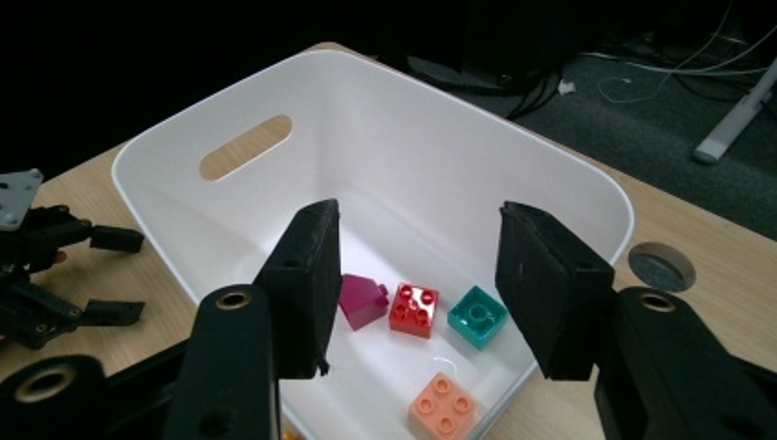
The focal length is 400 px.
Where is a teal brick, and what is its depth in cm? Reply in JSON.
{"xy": [477, 318], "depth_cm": 29.3}
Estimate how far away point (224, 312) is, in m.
0.07
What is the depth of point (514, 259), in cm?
9.8
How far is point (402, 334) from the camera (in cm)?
30.5
